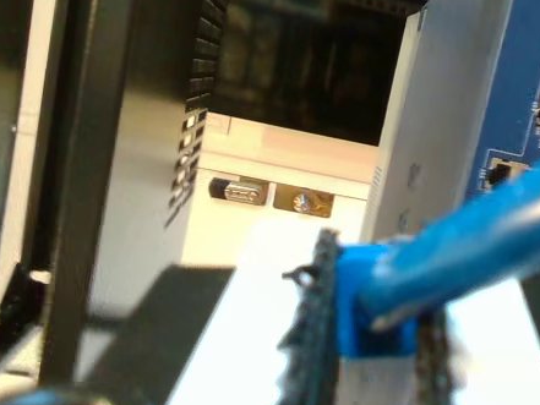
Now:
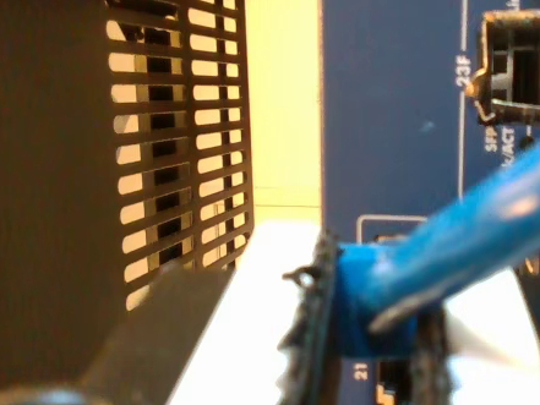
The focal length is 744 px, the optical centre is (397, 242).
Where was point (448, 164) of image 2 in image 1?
[522, 136]
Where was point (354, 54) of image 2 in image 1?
[501, 93]
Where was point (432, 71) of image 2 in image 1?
[525, 104]
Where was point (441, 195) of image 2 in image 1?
[518, 146]
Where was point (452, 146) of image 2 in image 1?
[525, 130]
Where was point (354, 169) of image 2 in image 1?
[491, 132]
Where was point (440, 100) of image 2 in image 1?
[525, 114]
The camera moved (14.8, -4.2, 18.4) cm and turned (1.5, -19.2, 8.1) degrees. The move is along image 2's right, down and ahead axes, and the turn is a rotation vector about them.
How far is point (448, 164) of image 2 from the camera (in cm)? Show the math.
Same point in image 1: (522, 136)
Lens distortion: small
With the camera's turn undone = (522, 136) rotated by (-1.5, 19.2, -8.1) degrees = (785, 107)
Parallax in x = 785 - 448 = 337 px
Pixels from centre = 785 - 397 = 388 px
Depth = (focal length * move right - pixels from centre * move ahead) / parallax = (744 * 14.8 - 388 * 18.4) / 337 = (11011.2 - 7139.2) / 337 = 3872 / 337 = 11.5 cm
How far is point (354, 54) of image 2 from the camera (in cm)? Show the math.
Same point in image 1: (501, 93)
Lens distortion: small
With the camera's turn undone = (501, 93) rotated by (-1.5, 19.2, -8.1) degrees = (752, 65)
Parallax in x = 752 - 354 = 398 px
Pixels from centre = 752 - 397 = 355 px
Depth = (focal length * move right - pixels from centre * move ahead) / parallax = (744 * 14.8 - 355 * 18.4) / 398 = (11011.2 - 6532) / 398 = 4479.2 / 398 = 11.3 cm
